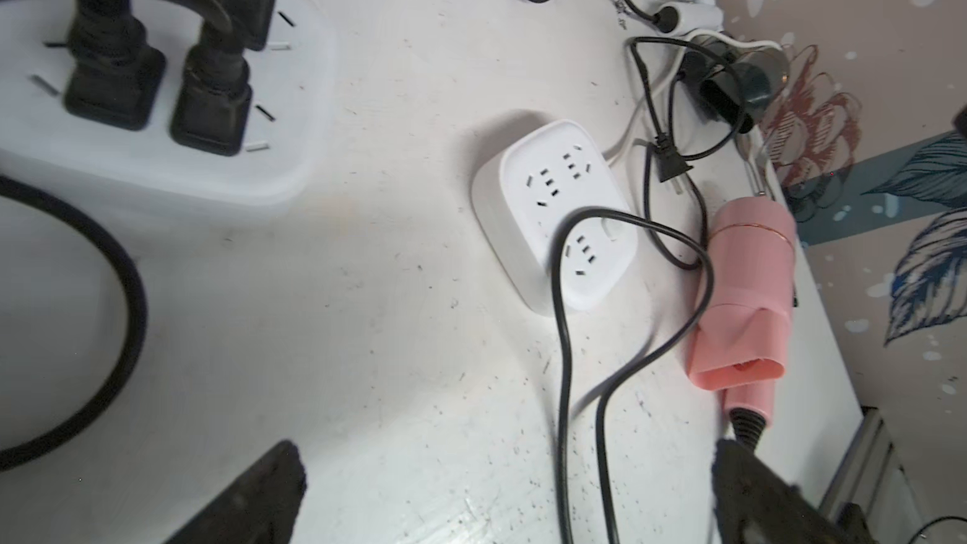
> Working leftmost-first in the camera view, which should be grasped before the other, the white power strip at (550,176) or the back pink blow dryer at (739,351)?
the white power strip
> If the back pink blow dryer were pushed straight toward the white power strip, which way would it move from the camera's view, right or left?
left
